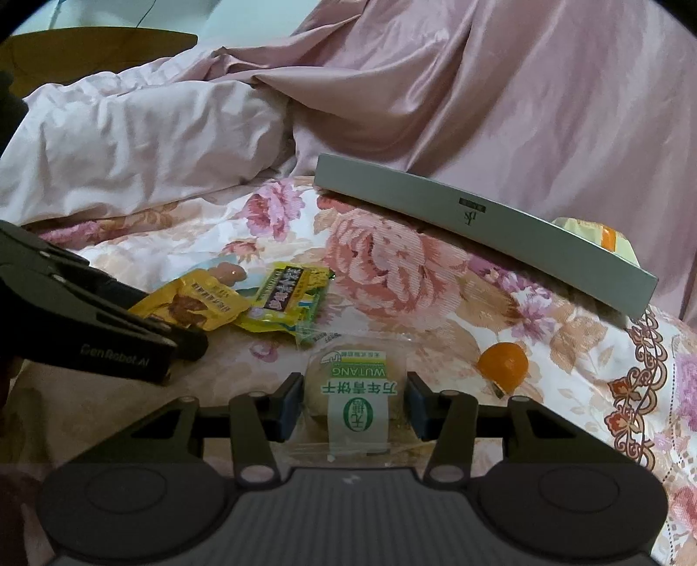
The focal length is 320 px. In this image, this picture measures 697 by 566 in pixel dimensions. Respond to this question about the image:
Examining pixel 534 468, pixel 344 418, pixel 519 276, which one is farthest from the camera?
pixel 519 276

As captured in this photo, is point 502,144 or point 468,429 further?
point 502,144

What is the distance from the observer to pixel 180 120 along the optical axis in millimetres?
305

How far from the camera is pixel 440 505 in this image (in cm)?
4.7

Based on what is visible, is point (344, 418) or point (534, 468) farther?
point (344, 418)

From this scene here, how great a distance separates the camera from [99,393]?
13.1 centimetres

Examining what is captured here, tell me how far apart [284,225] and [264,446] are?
31.6 cm

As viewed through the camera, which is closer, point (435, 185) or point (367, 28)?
point (435, 185)

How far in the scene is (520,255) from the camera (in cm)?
22.3

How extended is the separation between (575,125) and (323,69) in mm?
413

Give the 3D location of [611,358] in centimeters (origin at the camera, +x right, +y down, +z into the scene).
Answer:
(20.2, 4.4, 18.9)

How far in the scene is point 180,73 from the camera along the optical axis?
1.261 feet

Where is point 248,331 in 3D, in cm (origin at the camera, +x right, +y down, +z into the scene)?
(-7.2, 2.0, 21.4)

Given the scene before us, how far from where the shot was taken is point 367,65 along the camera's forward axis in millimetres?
445

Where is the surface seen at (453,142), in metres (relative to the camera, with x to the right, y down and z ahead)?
(0.182, -0.290, 0.515)

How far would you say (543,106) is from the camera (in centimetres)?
42.3

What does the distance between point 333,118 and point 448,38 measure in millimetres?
258

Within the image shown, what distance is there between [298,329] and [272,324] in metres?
0.018

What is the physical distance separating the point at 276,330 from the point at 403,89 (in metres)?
0.418

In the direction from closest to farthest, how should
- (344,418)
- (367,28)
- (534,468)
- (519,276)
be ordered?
(534,468) < (344,418) < (519,276) < (367,28)

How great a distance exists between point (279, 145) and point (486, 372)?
1.459 feet

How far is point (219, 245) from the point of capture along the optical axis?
317 mm

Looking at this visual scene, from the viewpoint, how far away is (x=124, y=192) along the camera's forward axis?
279 millimetres
